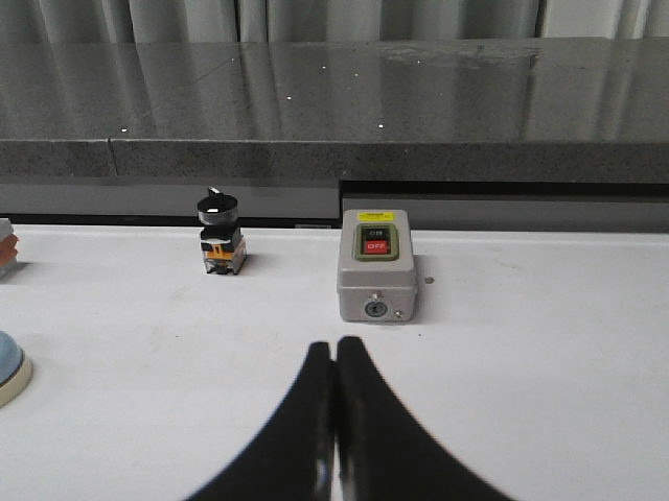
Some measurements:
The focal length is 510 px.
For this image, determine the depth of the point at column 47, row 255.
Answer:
502 millimeters
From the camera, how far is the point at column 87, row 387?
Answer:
345 millimeters
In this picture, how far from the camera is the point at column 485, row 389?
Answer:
333 millimeters
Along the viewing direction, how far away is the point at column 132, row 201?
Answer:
546 millimeters
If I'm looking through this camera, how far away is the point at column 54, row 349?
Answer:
381 millimeters
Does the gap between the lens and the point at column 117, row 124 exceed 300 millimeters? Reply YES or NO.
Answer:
YES
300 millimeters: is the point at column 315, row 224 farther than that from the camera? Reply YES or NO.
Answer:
YES
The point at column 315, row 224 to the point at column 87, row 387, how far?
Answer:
270 millimeters
